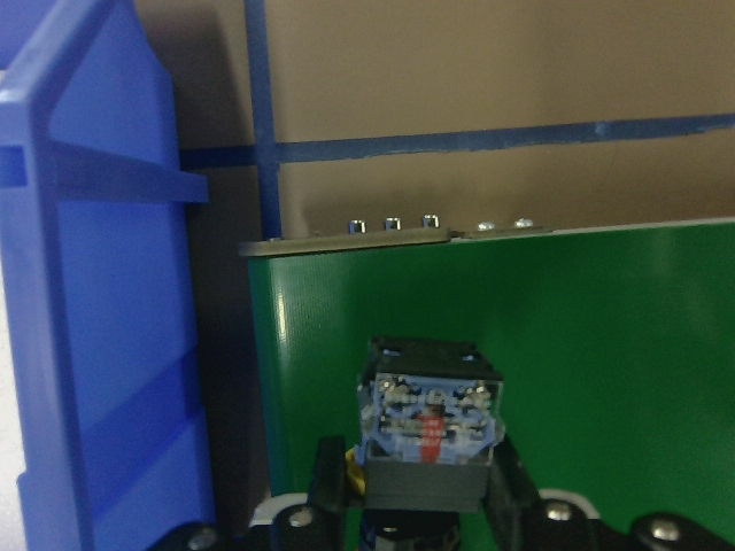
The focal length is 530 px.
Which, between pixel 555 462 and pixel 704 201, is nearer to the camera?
pixel 555 462

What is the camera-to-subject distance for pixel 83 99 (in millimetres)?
159

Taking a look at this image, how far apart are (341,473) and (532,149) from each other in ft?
0.580

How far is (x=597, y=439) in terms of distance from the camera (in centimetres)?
18.8

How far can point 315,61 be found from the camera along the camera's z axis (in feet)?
0.805

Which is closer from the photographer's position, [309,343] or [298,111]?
[309,343]

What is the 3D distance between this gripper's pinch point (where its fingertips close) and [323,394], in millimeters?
43

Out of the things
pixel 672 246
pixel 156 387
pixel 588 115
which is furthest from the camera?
pixel 588 115

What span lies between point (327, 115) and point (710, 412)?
196 millimetres

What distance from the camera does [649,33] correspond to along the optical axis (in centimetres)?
24.0

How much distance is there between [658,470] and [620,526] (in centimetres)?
2.4

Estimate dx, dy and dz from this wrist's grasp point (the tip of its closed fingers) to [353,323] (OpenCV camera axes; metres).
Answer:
(-0.018, -0.042, 0.025)

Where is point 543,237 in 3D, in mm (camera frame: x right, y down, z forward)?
(59, -14, 181)

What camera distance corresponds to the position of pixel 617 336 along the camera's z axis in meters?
0.185

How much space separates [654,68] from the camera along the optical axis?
0.242 m

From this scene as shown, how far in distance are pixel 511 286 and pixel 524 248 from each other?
14 mm

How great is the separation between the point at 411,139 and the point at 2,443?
0.751 ft

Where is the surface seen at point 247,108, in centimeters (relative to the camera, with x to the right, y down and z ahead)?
(-5.7, -7.9, 24.8)

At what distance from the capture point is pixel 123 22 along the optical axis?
193 mm

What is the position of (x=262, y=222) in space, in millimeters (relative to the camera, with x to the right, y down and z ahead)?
(-52, -26, 254)

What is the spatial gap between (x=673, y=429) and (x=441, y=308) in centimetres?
9.4

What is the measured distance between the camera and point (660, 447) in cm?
18.9

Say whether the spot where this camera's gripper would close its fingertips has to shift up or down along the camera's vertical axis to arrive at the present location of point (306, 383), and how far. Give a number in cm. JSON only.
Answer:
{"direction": "up", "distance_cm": 2.0}

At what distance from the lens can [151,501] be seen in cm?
19.7

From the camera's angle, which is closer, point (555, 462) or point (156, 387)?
point (555, 462)

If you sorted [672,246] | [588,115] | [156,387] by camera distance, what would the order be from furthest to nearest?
[588,115], [156,387], [672,246]

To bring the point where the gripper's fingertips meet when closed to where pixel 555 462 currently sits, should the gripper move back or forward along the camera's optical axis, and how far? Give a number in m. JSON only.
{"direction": "forward", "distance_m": 0.029}
